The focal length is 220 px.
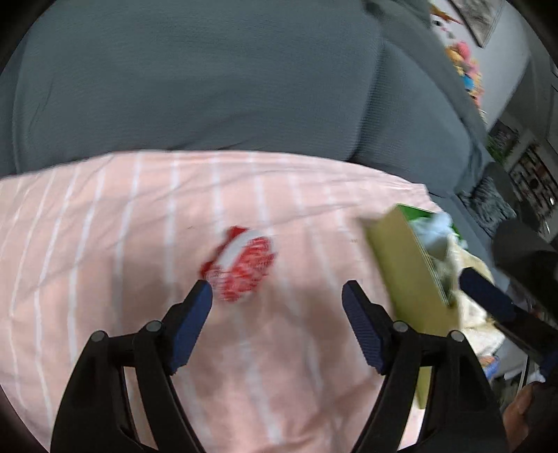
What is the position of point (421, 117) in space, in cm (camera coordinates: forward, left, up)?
(39.0, -35.3, 27.6)

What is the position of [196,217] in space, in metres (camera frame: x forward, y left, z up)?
(0.218, 0.088, 0.013)

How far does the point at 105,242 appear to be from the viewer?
16.5 cm

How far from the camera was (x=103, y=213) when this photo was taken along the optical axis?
0.591 feet

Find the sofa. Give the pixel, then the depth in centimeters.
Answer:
(209,77), 19.8 centimeters

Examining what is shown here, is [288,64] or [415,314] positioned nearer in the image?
[415,314]

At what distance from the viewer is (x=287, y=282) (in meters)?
0.206

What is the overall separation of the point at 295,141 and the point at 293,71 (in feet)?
0.369

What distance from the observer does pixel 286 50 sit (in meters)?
0.209

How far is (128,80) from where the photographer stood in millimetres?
157

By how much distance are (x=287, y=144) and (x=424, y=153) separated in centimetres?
41.9

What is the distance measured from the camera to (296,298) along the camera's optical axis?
0.648 feet

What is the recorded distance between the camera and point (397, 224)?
23.8cm

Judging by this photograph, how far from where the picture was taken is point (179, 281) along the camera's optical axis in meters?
0.172

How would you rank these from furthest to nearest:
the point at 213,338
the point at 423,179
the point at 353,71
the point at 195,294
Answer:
the point at 423,179
the point at 353,71
the point at 213,338
the point at 195,294

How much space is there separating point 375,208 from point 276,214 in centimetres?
18.4

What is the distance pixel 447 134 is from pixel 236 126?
629 millimetres
